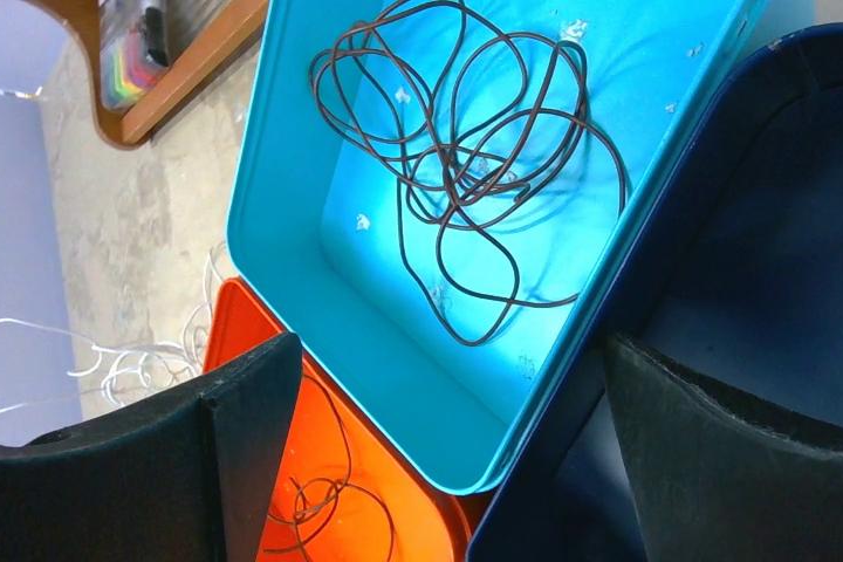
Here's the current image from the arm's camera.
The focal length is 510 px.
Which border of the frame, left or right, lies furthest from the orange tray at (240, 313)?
right
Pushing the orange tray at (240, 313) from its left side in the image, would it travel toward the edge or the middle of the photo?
the middle
